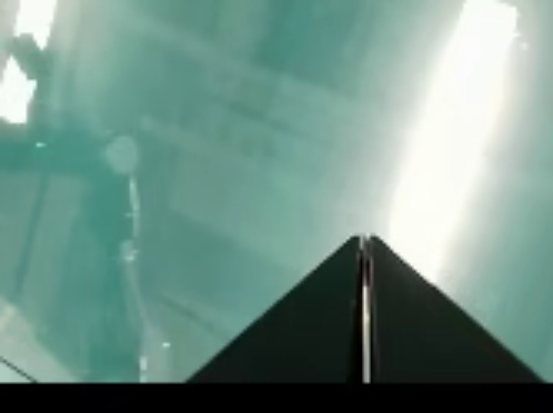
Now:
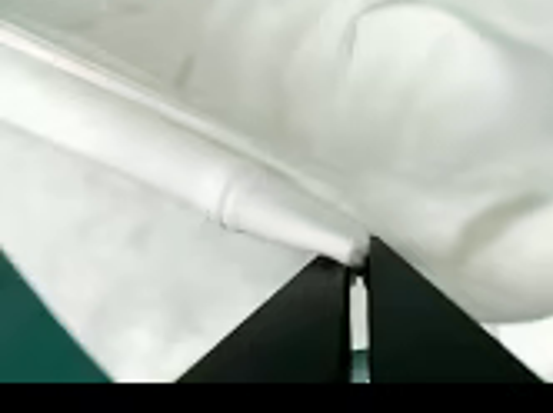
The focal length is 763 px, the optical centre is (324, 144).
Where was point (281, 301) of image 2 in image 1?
on the gripper
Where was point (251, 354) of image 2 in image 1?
on the gripper
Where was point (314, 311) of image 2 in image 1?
on the gripper
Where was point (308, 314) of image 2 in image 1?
on the gripper
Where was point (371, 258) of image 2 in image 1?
on the gripper
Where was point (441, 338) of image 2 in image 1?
on the gripper
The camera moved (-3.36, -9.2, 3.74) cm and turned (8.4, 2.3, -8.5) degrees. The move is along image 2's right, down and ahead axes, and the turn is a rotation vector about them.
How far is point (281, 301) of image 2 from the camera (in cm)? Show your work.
Same point in image 1: it moves with the camera, so can't triangulate
Depth ≈ 13.2 cm
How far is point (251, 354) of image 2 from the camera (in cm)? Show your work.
Same point in image 1: it moves with the camera, so can't triangulate
Depth ≈ 11.1 cm
